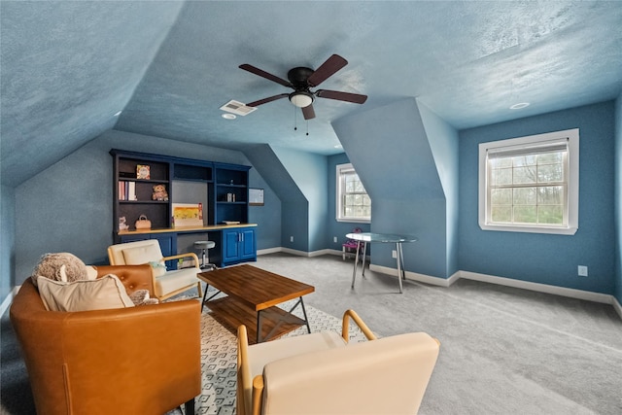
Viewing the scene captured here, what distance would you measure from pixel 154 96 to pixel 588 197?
544 centimetres

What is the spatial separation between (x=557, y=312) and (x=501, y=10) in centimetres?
314

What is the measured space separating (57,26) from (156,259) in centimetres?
260

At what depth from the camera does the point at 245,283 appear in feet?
7.97

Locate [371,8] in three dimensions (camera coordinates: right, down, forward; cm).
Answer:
(38, -126, 158)

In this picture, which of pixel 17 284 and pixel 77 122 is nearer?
pixel 77 122

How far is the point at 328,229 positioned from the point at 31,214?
5.23m

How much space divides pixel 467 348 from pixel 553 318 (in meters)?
1.38

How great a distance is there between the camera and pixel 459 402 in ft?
5.09

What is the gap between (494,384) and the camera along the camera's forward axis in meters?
1.72

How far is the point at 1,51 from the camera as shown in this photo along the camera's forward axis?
0.97 meters

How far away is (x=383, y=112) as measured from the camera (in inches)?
131

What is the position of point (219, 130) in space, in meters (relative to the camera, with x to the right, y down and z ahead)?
(-1.56, -1.30, 4.25)

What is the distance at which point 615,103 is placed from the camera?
2.94m

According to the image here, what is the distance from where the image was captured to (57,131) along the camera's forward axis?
7.74 ft

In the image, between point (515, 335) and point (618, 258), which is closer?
point (515, 335)

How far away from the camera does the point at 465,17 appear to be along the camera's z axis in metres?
1.69

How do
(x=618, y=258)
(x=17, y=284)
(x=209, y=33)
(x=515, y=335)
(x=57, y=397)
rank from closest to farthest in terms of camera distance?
(x=57, y=397)
(x=209, y=33)
(x=515, y=335)
(x=618, y=258)
(x=17, y=284)

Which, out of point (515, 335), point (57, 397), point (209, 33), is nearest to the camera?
point (57, 397)

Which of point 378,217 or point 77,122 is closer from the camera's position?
point 77,122

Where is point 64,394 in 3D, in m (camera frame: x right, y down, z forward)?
(-1.05, 0.80, 1.07)

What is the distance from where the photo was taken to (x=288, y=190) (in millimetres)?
6121

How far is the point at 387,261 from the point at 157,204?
4.29m
